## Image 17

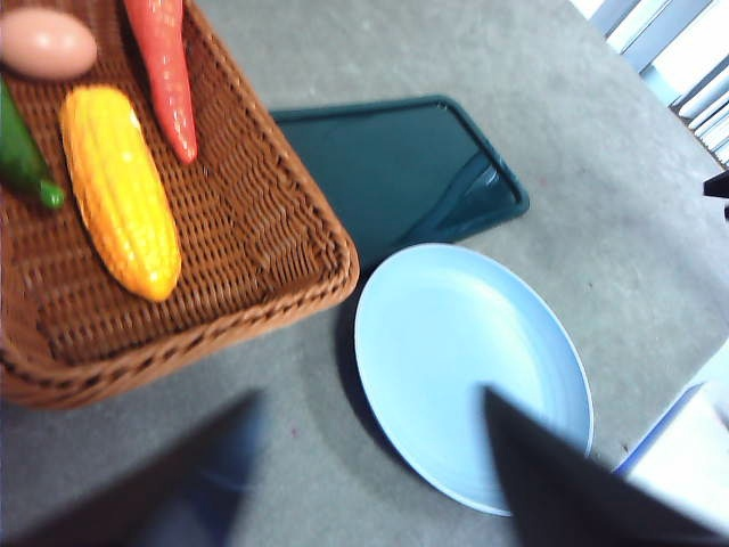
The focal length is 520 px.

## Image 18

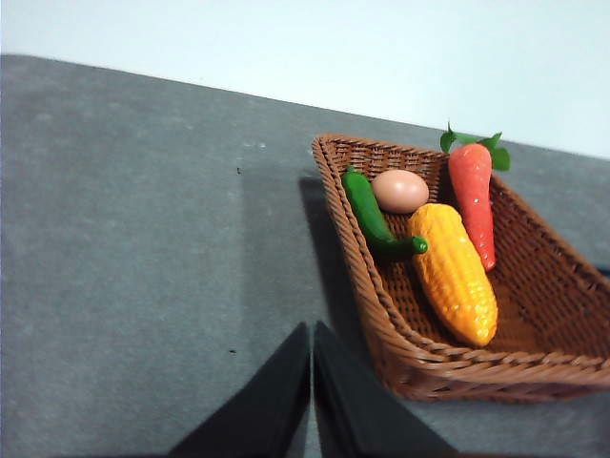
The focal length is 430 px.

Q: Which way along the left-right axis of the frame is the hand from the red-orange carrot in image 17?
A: right
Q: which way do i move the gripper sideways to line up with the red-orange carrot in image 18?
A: right
